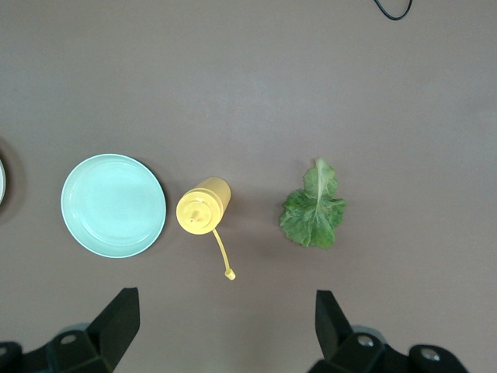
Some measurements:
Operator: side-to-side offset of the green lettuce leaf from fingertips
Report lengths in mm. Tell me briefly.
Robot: I'd say 131 mm to the right.
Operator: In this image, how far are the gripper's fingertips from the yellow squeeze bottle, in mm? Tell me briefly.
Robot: My estimate: 247 mm.
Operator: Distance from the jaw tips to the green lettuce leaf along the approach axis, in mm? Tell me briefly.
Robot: About 394 mm along the axis.
